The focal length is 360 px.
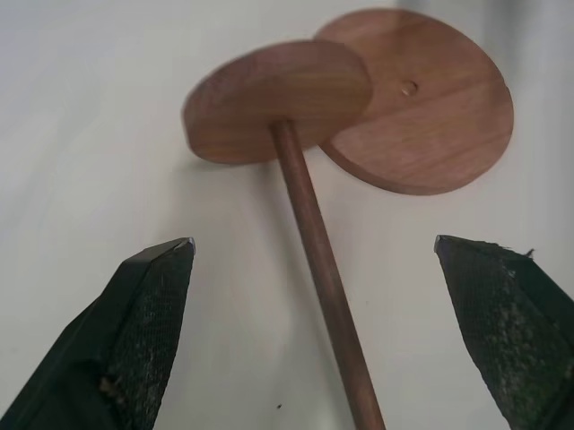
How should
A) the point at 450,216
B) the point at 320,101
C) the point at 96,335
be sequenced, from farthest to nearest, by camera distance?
the point at 450,216
the point at 320,101
the point at 96,335

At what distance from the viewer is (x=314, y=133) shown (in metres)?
0.17

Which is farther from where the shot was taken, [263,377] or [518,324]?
[263,377]

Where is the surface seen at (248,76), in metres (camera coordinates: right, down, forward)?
(-0.014, -0.050, 0.122)

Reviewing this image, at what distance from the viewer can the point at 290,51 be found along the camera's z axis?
0.395ft

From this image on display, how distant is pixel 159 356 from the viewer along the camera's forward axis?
74mm

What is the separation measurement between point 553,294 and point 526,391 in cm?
1.9

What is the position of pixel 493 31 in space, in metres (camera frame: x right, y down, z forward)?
(0.148, -0.136, 0.250)

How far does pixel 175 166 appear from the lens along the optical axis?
18.9cm

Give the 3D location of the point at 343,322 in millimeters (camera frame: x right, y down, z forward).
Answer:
(23, 42, 144)

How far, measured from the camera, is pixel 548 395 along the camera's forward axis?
0.198ft

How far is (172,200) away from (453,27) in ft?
0.75

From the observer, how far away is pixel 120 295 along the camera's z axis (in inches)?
2.60

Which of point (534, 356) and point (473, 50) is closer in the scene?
point (534, 356)

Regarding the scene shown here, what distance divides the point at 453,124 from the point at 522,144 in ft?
0.17

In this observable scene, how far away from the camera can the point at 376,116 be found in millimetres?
205

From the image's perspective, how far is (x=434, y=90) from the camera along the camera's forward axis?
0.22m

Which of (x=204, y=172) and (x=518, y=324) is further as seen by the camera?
(x=204, y=172)

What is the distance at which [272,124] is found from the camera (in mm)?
154

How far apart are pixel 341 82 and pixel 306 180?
4.2cm

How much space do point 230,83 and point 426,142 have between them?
0.417 ft

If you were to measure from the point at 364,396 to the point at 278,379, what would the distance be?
41mm

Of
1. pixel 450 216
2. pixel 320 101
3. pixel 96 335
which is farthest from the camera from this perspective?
pixel 450 216
